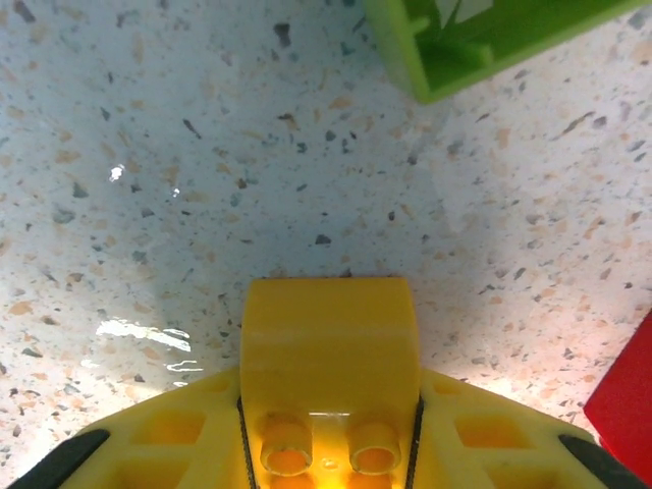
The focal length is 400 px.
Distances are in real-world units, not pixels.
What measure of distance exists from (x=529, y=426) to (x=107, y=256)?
81mm

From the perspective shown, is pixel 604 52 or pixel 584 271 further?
pixel 584 271

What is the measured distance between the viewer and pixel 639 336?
0.298 feet

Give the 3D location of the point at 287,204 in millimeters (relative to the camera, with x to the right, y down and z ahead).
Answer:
(-7, -7, 72)

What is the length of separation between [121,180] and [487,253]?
2.75 inches

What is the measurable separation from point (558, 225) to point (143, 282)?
0.083 metres

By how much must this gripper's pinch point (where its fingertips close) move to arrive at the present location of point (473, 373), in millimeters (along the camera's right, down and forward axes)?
(34, -3, 3)

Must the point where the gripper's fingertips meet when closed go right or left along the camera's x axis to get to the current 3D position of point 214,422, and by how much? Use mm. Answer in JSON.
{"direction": "left", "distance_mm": 20}

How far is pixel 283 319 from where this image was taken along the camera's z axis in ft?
0.236

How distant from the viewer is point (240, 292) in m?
0.081

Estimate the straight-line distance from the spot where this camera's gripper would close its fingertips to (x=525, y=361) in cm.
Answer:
4.7

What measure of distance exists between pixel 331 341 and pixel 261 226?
2.5cm

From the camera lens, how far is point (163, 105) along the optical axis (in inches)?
2.48

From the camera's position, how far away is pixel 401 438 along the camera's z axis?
7.4cm

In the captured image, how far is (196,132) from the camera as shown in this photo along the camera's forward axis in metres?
0.065

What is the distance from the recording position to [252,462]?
77 millimetres

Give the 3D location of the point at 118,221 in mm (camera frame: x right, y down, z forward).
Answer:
(-38, -4, 72)

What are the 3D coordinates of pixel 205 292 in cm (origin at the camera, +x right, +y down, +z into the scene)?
(-2.5, 1.0, 8.1)

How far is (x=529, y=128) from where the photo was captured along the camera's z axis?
0.222ft

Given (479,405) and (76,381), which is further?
(76,381)

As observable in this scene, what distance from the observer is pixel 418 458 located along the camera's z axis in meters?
0.074

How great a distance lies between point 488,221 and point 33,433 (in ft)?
0.391
